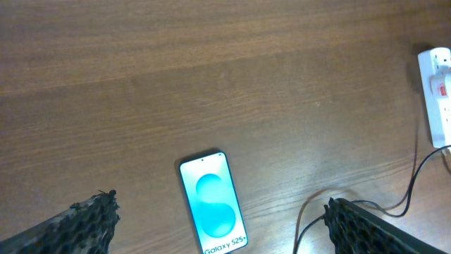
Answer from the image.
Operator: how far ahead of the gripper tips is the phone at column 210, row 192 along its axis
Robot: 200 mm
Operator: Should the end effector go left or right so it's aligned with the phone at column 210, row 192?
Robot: left
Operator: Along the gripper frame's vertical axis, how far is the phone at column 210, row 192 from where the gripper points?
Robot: down: 172 mm
